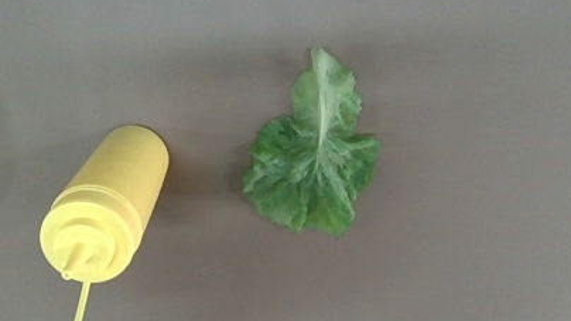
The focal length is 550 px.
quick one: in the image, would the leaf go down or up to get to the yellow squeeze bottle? down
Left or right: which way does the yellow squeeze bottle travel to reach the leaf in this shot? right
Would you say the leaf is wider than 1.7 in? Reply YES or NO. YES
